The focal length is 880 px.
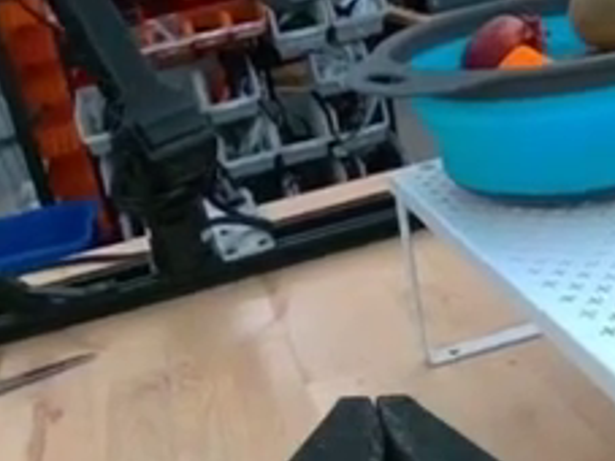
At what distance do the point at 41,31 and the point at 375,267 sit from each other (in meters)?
2.081

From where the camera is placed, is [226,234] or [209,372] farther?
[226,234]

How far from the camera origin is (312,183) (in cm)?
247.9

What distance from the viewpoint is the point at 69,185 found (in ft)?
9.038

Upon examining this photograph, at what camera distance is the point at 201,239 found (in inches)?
31.12

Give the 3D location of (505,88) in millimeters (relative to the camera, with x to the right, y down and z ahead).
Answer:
(88, -63, 395)

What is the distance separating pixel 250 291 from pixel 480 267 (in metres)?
0.370

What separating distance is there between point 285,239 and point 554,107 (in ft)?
1.395

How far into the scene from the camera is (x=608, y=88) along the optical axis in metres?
0.390

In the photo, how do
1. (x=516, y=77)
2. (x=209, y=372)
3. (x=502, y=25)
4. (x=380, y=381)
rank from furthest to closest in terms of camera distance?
(x=209, y=372) → (x=380, y=381) → (x=502, y=25) → (x=516, y=77)

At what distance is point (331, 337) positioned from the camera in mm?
654

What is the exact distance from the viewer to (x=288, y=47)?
233.4cm

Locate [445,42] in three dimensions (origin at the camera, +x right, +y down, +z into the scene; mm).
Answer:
(83, -114, 540)

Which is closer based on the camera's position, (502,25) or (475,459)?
(475,459)

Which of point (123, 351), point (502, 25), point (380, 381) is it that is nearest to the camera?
point (502, 25)

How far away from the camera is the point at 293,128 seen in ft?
8.088

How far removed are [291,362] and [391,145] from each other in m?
1.908

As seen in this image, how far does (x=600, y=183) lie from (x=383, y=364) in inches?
8.98

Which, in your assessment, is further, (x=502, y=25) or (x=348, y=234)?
(x=348, y=234)

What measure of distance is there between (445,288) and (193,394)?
0.216 meters

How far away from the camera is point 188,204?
77.9 cm

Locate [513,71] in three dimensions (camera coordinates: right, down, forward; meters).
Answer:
(0.090, -0.069, 0.390)

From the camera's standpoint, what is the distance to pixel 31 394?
666mm
